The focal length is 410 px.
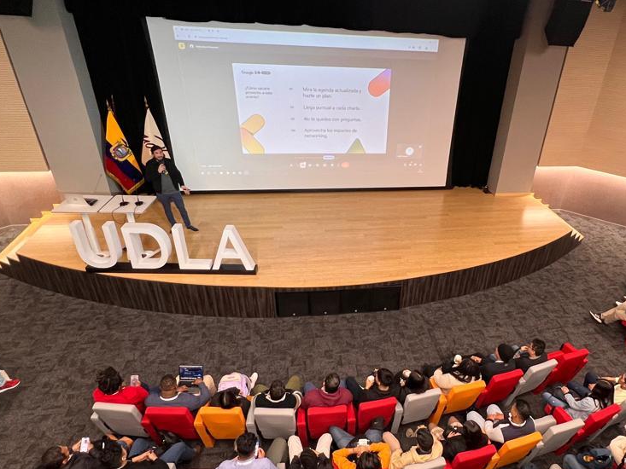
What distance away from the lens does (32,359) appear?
5575 millimetres

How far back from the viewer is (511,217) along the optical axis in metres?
7.73

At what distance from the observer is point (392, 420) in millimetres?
3875

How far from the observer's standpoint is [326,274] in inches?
238

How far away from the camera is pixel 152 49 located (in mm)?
7348

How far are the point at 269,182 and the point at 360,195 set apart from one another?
183cm

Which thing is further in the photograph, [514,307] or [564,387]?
[514,307]

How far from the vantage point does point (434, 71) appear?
7.78m

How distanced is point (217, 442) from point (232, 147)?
206 inches

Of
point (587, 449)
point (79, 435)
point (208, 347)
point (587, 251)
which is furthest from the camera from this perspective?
point (587, 251)

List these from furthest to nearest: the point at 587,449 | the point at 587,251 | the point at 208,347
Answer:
the point at 587,251 → the point at 208,347 → the point at 587,449

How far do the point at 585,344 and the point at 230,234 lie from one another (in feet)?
17.2

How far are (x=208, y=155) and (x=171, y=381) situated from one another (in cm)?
493

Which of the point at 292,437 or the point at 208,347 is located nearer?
the point at 292,437

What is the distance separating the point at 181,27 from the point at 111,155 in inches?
90.0

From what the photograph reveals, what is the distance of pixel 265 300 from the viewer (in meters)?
5.94

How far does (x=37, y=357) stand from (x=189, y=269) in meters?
2.01

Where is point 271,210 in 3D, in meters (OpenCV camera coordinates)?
(-0.67, -0.39, 7.89)

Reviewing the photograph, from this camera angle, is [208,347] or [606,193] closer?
[208,347]

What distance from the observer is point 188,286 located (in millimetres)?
5994

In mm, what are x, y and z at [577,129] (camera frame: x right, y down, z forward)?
(6319, -2485, 9036)

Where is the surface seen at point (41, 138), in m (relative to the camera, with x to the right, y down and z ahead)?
(-4.29, -1.49, 7.81)

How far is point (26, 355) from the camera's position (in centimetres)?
566
